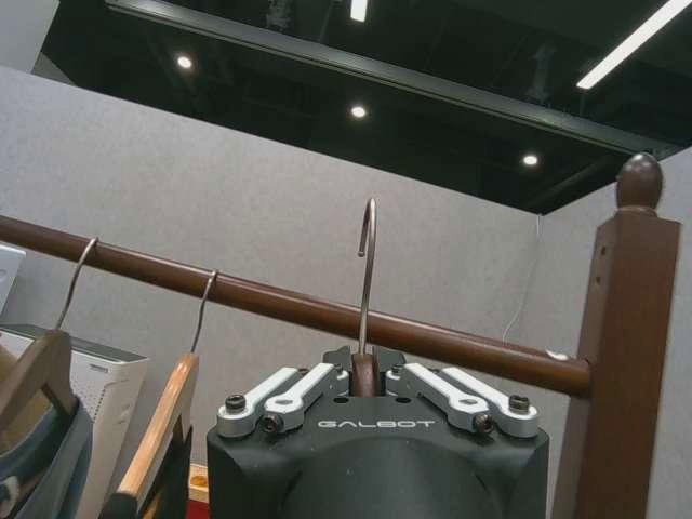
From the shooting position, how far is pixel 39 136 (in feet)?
3.632

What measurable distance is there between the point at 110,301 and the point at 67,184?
334 mm

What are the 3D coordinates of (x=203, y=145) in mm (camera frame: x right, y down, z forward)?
(-364, -309, 1114)

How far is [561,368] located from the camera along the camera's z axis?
28.2cm

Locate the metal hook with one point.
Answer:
[368, 261]

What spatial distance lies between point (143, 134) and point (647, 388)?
118.9 cm

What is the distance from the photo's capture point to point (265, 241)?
108.4cm

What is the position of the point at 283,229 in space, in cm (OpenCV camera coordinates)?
(-14.8, -8.3, 108.5)

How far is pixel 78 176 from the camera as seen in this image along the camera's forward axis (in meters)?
1.098

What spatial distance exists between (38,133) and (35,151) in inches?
1.98

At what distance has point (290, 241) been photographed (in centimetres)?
108.2

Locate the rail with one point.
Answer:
(271, 304)

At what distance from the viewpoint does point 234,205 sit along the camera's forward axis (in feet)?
3.582

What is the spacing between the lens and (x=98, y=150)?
3.630 feet

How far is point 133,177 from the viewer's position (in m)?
1.103
